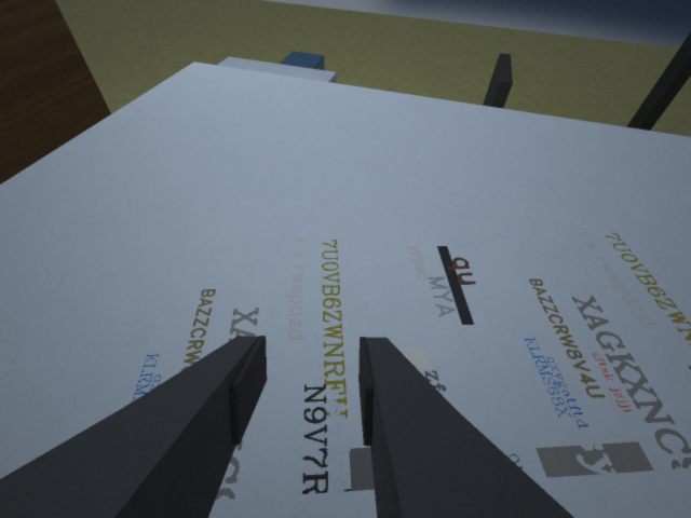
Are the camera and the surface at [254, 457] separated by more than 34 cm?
No.
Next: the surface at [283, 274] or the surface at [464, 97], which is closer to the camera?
Of the surface at [283, 274] and the surface at [464, 97], the lower depth value goes to the surface at [283, 274].
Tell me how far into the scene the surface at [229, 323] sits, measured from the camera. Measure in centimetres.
The distance from the camera to the surface at [229, 323] is 19 cm.
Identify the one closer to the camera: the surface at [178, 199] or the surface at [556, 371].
Measured from the camera, the closer of the surface at [178, 199] and the surface at [556, 371] is the surface at [556, 371].
